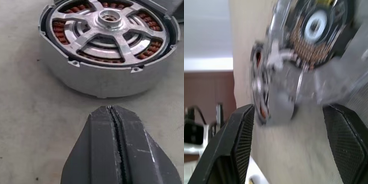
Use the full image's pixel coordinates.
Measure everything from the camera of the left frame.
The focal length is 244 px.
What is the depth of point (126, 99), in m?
0.144
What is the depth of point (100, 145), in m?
0.068
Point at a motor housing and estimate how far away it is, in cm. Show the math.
Pixel: (107, 45)
Opposite edges: (42, 43), (176, 43)
Size in pixels = 176 - 42 = 134 px
Actual size ≈ 8.7 cm
Depth = focal length × actual size / size in pixels = 244 × 8.7 / 134 = 15.8 cm
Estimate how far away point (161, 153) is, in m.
0.069
